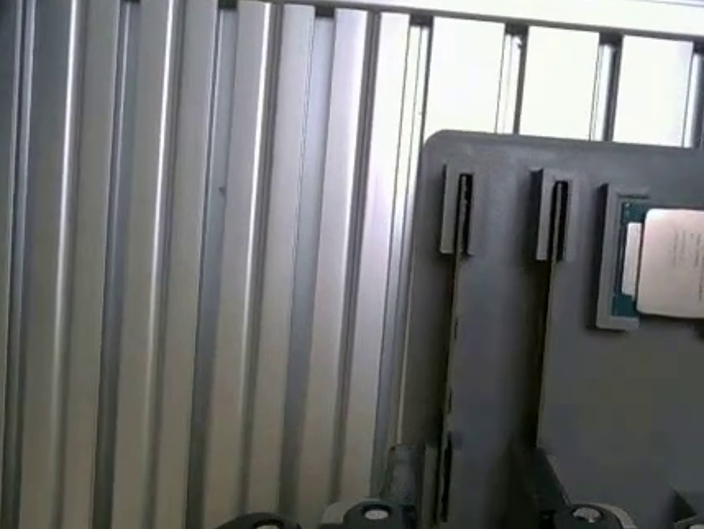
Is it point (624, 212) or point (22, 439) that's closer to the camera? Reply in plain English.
Point (624, 212) is nearer the lens.
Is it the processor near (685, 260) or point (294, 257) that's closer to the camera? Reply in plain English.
The processor near (685, 260) is nearer the lens.
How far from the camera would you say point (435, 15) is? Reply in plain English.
About 26.9 centimeters from the camera.
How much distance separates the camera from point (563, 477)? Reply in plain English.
Roughly 26.1 centimeters.
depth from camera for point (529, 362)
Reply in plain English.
I'd estimate 26.1 centimeters.
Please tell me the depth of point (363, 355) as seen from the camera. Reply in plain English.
Maybe 27.5 centimeters.
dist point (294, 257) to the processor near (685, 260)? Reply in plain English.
I'd say 15.8 centimeters.
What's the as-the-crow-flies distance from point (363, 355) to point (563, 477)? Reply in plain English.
~9.8 centimeters
